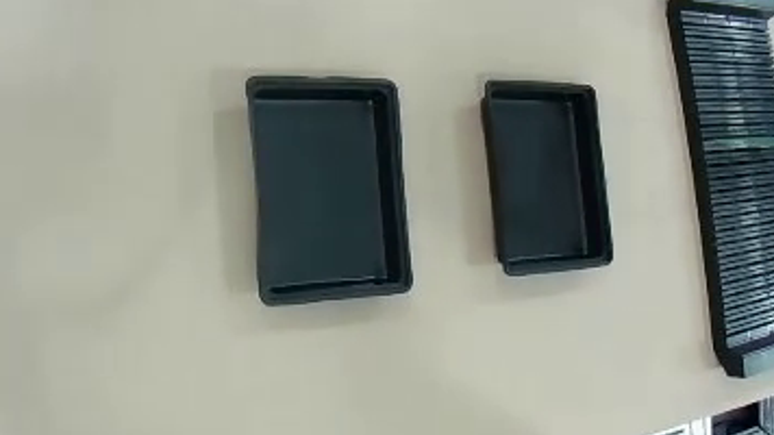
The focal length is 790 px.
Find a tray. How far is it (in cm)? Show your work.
Pixel: (325, 133)
Edges: (322, 79), (336, 299)
Apparent span = sqrt((336 - 322)^2 + (299 - 79)^2) = 220 px
True span ≈ 18.9 cm
Depth = focal length * true span / apparent span = 790 * 18.9 / 220 = 67.9 cm
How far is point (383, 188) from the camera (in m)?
0.697
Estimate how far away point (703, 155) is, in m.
0.871
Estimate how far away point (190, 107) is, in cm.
62.5
